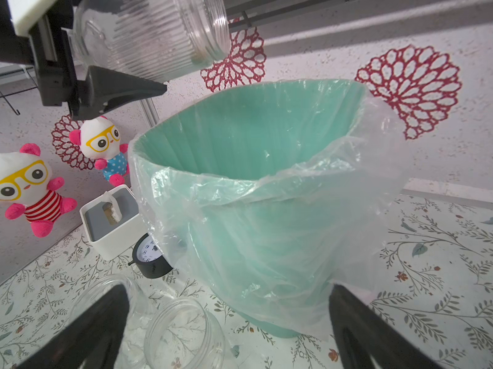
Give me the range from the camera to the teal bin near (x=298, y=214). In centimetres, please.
12.6

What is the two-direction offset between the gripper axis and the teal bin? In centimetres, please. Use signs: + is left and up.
[-4.1, 1.4]

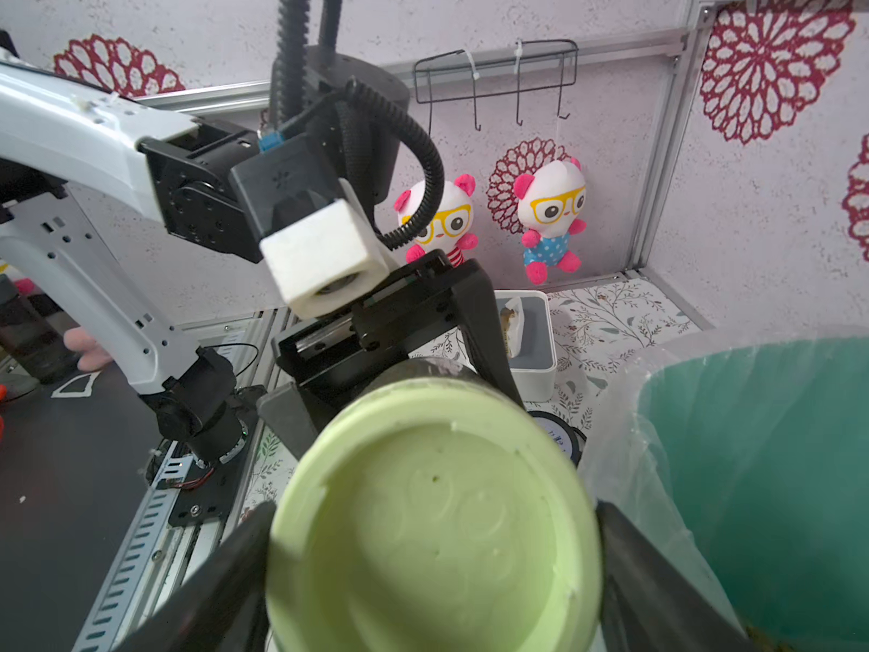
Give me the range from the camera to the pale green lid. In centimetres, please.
8.3

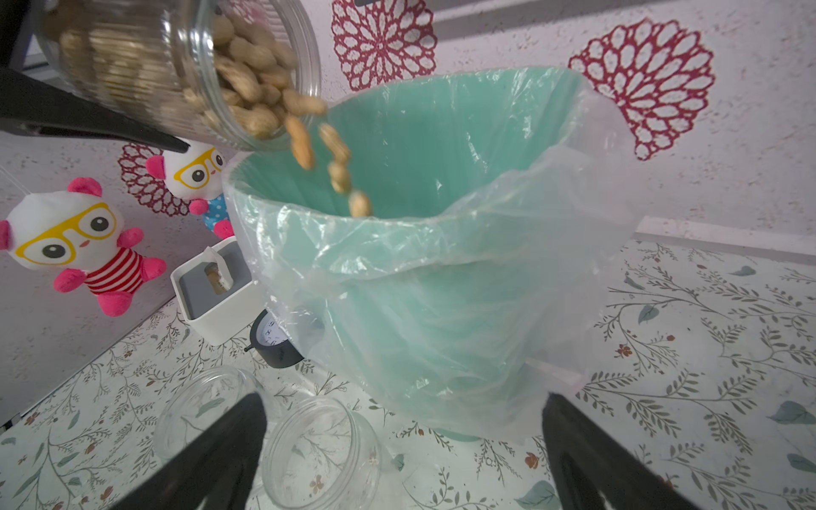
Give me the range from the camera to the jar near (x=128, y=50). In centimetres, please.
12.8

